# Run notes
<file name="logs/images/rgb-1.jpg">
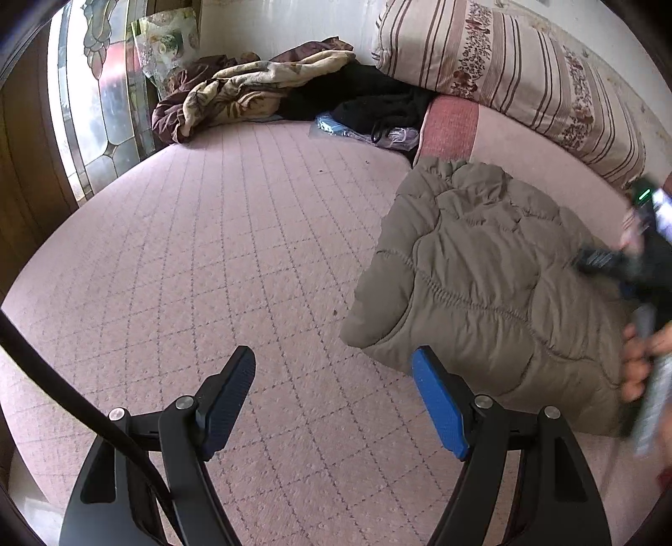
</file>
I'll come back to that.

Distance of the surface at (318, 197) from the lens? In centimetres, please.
Looking through the camera, the surface at (318, 197) is about 34.2 cm away.
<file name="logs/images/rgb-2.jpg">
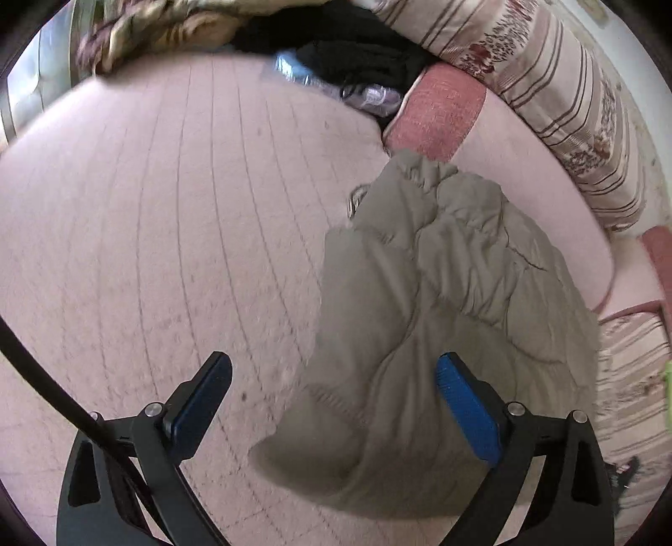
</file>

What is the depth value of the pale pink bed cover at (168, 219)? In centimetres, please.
The pale pink bed cover at (168, 219) sits 16.8 cm from the camera.
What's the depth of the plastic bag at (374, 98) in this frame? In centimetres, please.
Looking through the camera, the plastic bag at (374, 98) is about 35.3 cm away.
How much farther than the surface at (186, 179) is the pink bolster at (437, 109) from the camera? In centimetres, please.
With the surface at (186, 179) set to zero depth, the pink bolster at (437, 109) sits at 13.2 cm.
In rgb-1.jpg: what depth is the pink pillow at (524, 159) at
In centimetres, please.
The picture puts the pink pillow at (524, 159) at a depth of 37.4 cm.
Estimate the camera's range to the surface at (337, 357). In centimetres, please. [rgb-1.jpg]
Looking through the camera, the surface at (337, 357) is about 19.7 cm away.
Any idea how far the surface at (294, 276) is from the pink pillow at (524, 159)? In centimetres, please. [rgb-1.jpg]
Measured in 3D, the distance from the surface at (294, 276) to the pink pillow at (524, 159) is 50.5 cm.
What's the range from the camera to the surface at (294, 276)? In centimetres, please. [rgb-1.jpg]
The estimated depth of the surface at (294, 276) from the camera is 24.4 cm.
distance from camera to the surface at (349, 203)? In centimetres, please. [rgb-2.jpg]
The camera depth at the surface at (349, 203) is 25.8 cm.
